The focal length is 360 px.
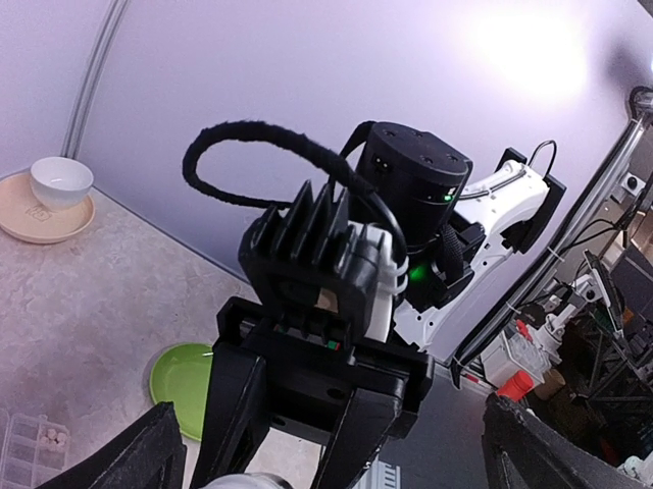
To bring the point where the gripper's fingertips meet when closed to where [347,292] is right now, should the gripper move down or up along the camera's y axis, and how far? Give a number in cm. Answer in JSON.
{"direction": "up", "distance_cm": 3.9}

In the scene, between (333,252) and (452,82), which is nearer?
(333,252)

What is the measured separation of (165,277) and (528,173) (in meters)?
0.549

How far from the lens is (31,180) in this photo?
0.448m

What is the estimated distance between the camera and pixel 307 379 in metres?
0.139

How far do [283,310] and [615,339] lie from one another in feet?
13.471

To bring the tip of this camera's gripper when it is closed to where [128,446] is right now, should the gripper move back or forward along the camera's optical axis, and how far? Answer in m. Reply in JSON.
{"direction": "back", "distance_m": 0.028}

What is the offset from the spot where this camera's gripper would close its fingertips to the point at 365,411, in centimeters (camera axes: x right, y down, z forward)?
(1.3, 1.1, 2.9)

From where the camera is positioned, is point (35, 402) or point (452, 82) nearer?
point (35, 402)

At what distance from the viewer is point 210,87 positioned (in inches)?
24.08

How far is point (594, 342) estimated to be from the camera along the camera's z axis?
10.021ft

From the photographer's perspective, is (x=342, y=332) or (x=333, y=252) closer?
(x=333, y=252)

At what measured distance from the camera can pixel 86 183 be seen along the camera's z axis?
527 mm

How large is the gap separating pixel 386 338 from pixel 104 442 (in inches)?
13.17

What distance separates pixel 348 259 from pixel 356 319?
25 mm

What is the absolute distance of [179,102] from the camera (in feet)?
2.064

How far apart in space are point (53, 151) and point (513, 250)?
2.984 feet

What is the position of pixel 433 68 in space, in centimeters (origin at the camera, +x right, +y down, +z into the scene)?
(18.2, -30.4, 55.4)

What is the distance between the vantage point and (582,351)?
3152 mm

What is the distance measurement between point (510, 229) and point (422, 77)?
1.035ft

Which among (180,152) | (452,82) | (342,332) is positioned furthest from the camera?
(180,152)

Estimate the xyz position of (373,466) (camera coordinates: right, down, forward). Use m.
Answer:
(0.066, 0.315, 0.446)

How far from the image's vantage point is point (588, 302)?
28.38 inches

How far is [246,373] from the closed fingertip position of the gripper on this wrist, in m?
0.051

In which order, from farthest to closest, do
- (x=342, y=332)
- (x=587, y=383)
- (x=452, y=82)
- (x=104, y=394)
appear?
(x=587, y=383)
(x=452, y=82)
(x=104, y=394)
(x=342, y=332)

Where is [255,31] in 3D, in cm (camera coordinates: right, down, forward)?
(-13.0, -38.6, 56.2)

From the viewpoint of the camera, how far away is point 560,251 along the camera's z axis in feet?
2.066
